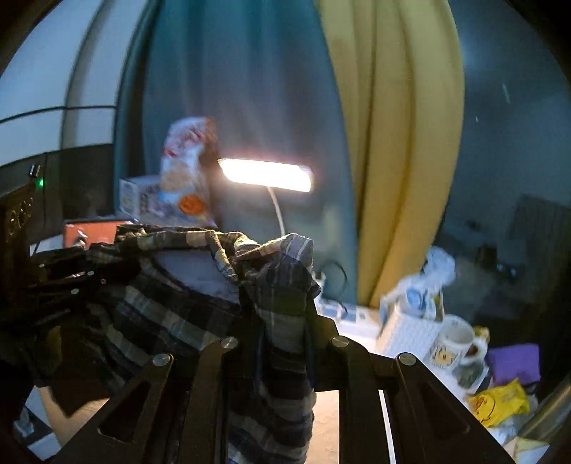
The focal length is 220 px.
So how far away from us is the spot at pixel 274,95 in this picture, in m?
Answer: 0.346 m
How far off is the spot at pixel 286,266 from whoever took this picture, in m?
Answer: 0.097 m
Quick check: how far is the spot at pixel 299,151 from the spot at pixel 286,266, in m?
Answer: 0.309 m
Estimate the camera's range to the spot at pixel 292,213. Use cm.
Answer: 42.2 cm
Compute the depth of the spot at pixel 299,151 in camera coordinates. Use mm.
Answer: 354 mm
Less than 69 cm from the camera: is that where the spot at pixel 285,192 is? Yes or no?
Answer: Yes
